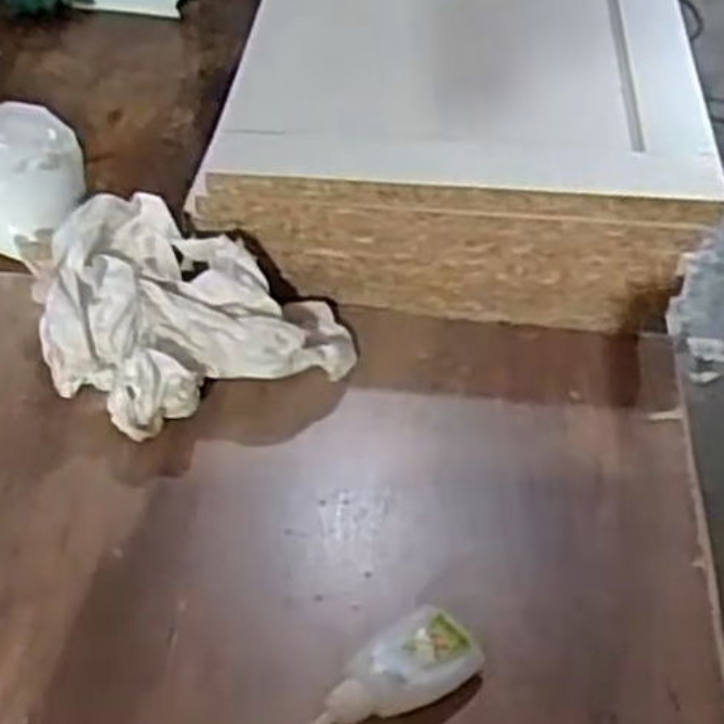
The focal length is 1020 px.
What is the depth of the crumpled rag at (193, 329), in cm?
56.5
